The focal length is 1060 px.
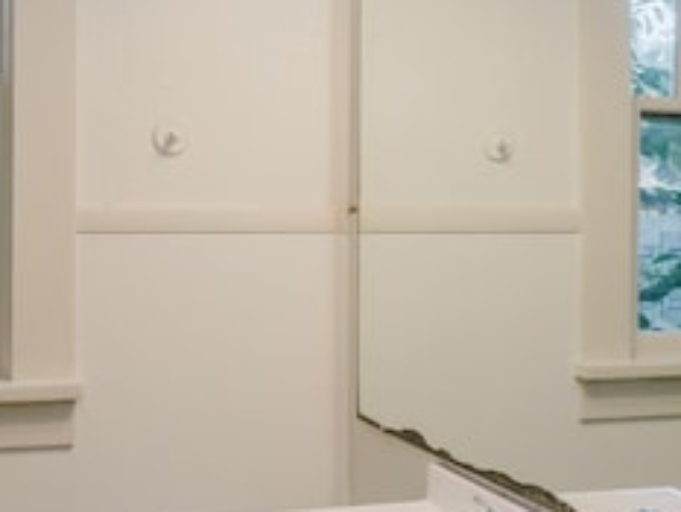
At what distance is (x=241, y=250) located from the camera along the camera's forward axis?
209cm

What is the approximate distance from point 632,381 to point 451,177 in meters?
0.52

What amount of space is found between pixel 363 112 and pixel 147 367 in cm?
65

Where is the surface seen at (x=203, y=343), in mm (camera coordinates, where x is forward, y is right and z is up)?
(2072, -273, -170)

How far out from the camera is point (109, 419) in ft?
6.60

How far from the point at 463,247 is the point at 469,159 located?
0.48 ft

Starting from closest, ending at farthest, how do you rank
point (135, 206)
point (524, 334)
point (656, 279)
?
point (656, 279)
point (524, 334)
point (135, 206)

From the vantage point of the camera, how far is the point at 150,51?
199cm

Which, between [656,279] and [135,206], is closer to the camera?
[656,279]

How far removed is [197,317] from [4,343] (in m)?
0.37

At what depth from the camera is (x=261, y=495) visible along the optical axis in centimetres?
214

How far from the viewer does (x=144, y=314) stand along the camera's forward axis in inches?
79.6

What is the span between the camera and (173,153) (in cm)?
202

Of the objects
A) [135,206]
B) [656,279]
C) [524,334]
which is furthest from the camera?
[135,206]

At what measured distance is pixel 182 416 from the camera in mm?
2066

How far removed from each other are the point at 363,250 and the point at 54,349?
24.6 inches

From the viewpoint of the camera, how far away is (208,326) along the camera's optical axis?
207 cm

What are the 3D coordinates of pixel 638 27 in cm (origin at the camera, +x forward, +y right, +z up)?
(139, 37, 29)

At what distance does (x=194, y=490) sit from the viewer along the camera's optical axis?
2087mm

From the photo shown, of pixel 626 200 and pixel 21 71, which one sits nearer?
pixel 626 200

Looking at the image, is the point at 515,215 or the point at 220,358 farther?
the point at 220,358

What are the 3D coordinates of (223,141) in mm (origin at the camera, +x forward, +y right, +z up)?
(2057, -232, 225)

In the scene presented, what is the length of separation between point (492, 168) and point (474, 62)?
18 centimetres
